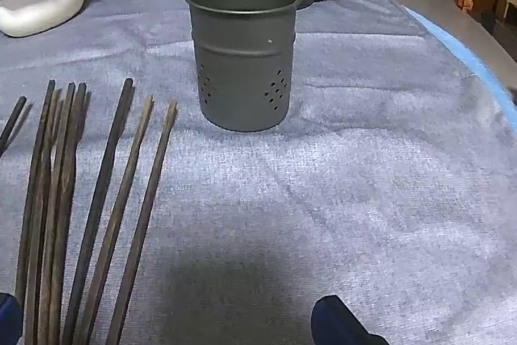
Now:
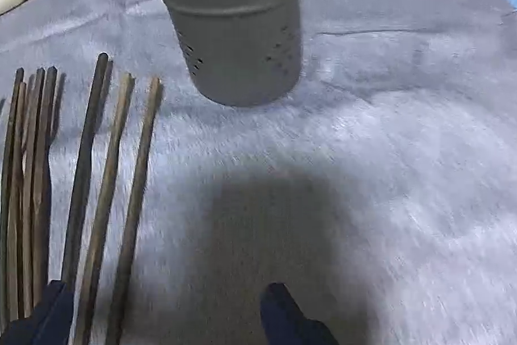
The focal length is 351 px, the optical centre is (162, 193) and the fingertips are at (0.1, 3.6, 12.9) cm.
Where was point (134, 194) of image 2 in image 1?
[150, 185]
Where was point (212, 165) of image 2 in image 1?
[215, 169]
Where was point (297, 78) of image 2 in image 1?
[285, 115]
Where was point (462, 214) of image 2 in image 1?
[411, 219]
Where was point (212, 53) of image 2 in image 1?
[224, 84]
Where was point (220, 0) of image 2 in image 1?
[237, 44]
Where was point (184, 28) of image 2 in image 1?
[206, 62]
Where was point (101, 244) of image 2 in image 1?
[119, 220]
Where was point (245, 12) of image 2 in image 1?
[254, 54]
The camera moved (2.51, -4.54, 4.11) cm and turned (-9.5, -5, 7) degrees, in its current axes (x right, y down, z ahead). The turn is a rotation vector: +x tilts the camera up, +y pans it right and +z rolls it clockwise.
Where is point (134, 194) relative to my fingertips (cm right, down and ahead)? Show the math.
Match in image 1: (150, 185)
Lens distortion: small
With the camera's turn undone = (150, 185) rotated by (9.5, 5, -7) degrees = (176, 126)
Parallax in y = 126 - 194 = -68 px
Pixels from centre = 126 - 193 = -67 px
Depth = (focal length * move down - pixels from centre * move ahead) / parallax = (351 * (-4.54) - (-67) * 4.11) / (-68) = (-1593.54 - (-275.37)) / (-68) = -1318.17 / (-68) = 19.4 cm
Right of the camera = (x - centre x) * depth / focal length = (134 - 162) * 19.4 / 351 = -1.5 cm
Down from the camera = (y - centre y) * depth / focal length = (194 - 193) * 19.4 / 351 = 0.1 cm
From the fingertips = (right, down, depth) - fingertips = (-1.5, 0.1, 19.4) - (0.1, 3.6, 12.9) = (-1.6, -3.5, 6.5) cm
If I closed now, would that point be between the fingertips? no
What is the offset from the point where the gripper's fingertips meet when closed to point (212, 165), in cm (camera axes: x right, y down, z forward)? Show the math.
Match in image 1: (215, 169)
Lens distortion: small
With the camera's turn undone = (215, 169) rotated by (9.5, 5, -7) degrees = (242, 100)
Parallax in y = 100 - 165 = -65 px
Pixels from centre = 100 - 193 = -93 px
Depth = (focal length * move down - pixels from centre * move ahead) / parallax = (351 * (-4.54) - (-93) * 4.11) / (-65) = (-1593.54 - (-382.23)) / (-65) = -1211.31 / (-65) = 18.6 cm
Right of the camera = (x - centre x) * depth / focal length = (212 - 162) * 18.6 / 351 = 2.6 cm
Down from the camera = (y - centre y) * depth / focal length = (165 - 193) * 18.6 / 351 = -1.5 cm
From the fingertips = (right, down, depth) - fingertips = (2.6, -1.5, 18.6) - (0.1, 3.6, 12.9) = (2.5, -5.1, 5.7) cm
If I closed now, would that point be between the fingertips? no
